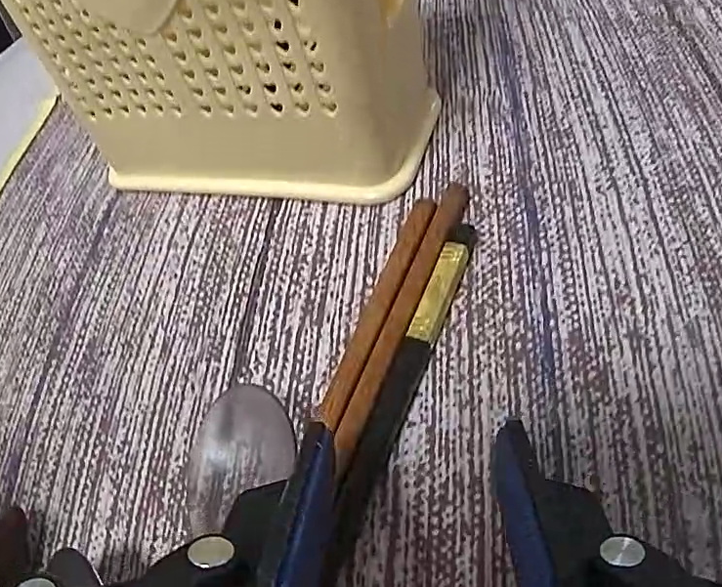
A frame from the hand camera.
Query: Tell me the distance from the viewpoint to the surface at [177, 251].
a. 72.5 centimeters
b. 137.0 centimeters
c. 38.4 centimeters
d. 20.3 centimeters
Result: d
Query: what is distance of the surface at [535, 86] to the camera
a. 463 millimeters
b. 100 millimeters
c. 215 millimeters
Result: c
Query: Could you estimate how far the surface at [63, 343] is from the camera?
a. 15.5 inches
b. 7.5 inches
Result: b
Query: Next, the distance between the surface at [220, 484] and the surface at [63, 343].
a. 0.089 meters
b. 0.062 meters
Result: a
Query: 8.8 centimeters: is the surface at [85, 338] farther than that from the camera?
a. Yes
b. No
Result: a
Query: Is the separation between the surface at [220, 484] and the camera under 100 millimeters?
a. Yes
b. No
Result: b
